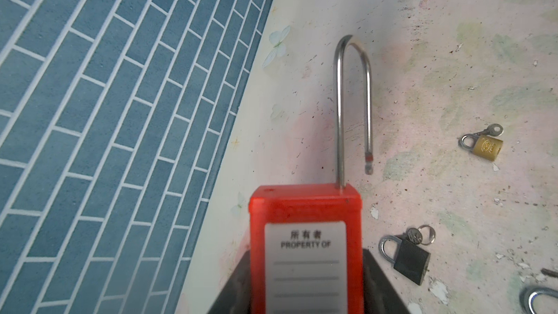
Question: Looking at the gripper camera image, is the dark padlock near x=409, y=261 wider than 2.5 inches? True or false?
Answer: false

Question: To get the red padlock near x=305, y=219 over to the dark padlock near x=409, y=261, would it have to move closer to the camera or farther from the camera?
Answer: farther

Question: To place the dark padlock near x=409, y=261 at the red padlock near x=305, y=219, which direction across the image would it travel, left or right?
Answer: left

